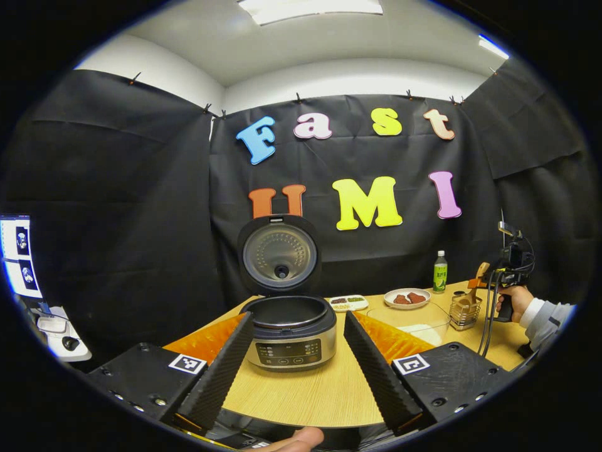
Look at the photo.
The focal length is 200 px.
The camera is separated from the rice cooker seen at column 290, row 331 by 33.1 centimeters.
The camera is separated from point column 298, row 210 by 107.0 centimeters.
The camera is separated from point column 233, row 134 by 118.5 centimeters.
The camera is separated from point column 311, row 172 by 108.1 centimeters.
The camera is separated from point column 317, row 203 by 105.8 centimeters.
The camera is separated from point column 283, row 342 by 30.8 centimeters.
